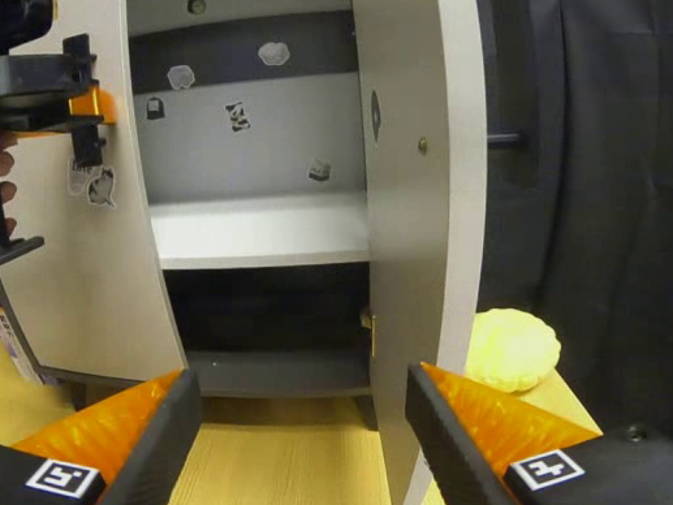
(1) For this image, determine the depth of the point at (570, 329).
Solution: 89.6 centimetres.
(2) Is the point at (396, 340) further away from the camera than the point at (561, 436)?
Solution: Yes.
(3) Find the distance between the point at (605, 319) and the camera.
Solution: 84.9 centimetres.
